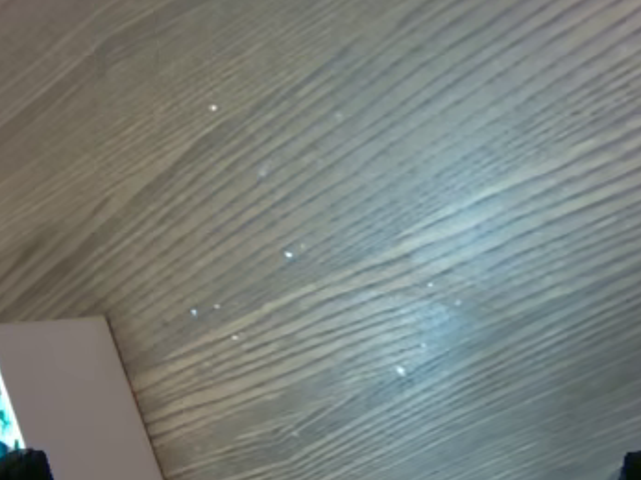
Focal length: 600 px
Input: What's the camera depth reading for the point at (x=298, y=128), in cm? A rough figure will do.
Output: 38
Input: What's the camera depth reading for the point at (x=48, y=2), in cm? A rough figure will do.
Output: 45
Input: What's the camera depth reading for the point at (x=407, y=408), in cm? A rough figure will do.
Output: 34
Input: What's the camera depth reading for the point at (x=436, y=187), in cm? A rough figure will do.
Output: 35
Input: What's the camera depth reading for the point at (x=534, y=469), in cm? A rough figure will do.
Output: 32
